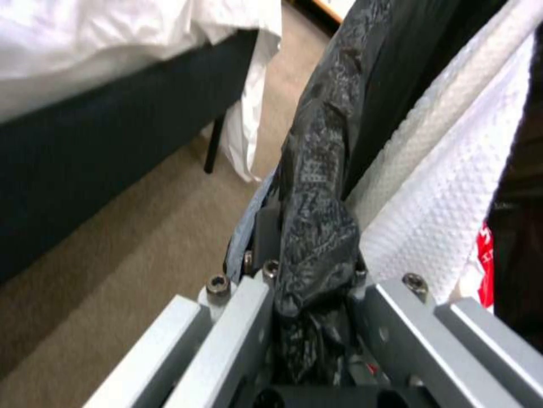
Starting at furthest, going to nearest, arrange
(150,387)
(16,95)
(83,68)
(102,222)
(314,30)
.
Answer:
(314,30) > (102,222) > (83,68) > (16,95) > (150,387)

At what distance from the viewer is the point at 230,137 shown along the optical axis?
774 millimetres

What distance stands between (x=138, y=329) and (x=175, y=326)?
52.8cm

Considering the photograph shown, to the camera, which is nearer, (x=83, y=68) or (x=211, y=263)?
(x=83, y=68)

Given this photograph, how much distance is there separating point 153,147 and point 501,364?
48.1 cm

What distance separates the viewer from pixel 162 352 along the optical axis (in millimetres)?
66

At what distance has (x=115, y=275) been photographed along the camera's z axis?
21.89 inches

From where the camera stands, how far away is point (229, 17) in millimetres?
444

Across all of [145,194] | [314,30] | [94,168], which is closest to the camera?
[94,168]

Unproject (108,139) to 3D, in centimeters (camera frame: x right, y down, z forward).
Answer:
(-21.6, -6.2, 36.2)

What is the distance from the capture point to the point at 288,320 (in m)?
0.085

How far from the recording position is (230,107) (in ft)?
2.422

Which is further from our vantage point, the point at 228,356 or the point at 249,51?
the point at 249,51

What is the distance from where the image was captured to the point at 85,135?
0.328 meters

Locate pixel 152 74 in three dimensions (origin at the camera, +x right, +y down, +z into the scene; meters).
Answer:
(-0.166, -0.132, 0.382)

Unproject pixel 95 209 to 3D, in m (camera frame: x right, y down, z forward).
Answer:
(-0.263, 0.009, 0.408)

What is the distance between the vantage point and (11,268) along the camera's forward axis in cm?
32.4

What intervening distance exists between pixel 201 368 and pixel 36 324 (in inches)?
22.50

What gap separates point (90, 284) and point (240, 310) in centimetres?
57.3

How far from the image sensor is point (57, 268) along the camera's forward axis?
0.519m

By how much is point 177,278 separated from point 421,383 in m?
0.599

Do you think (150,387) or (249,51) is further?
(249,51)

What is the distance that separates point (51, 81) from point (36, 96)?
1.6 cm
